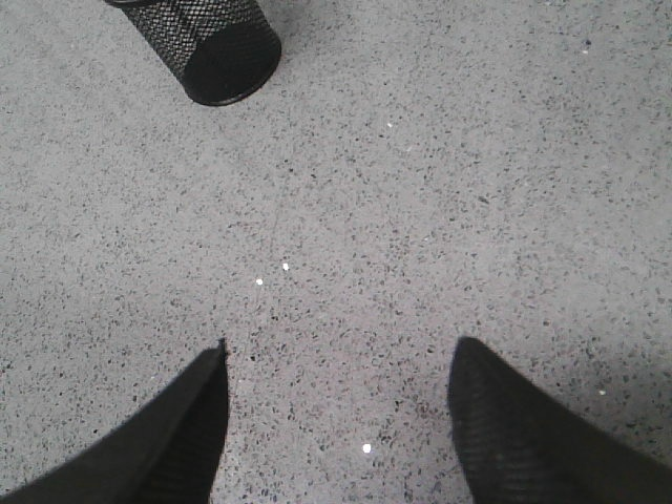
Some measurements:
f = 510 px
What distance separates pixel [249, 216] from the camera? About 33 centimetres
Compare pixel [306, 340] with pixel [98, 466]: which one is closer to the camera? Pixel [98, 466]
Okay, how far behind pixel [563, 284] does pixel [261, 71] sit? About 13 centimetres
